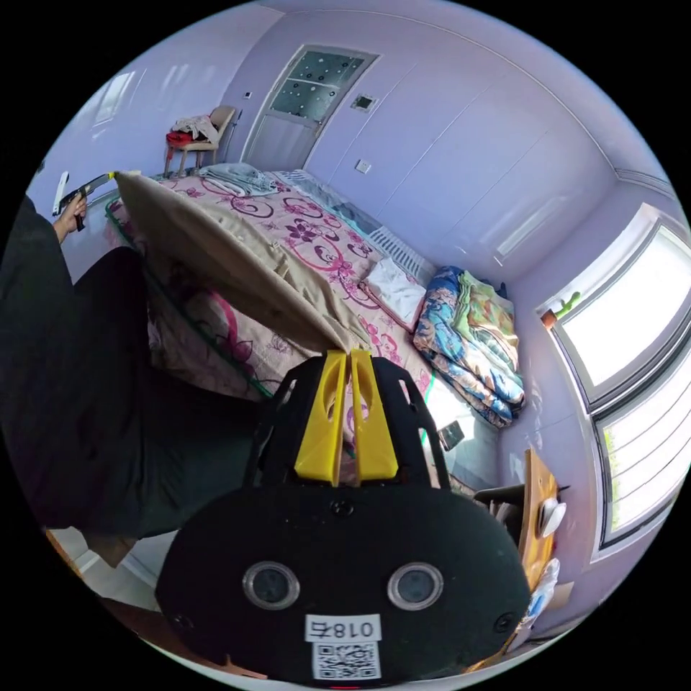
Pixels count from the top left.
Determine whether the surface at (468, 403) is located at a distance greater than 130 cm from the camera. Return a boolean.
False
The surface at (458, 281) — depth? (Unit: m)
The depth is 1.186 m.
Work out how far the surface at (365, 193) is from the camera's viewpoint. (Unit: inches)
55.5 in, roughly.
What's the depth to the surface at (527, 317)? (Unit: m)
1.035 m or so.
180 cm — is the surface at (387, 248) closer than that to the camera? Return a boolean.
True
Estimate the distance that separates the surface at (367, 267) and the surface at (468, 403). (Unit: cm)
Looks like 81.4 cm.
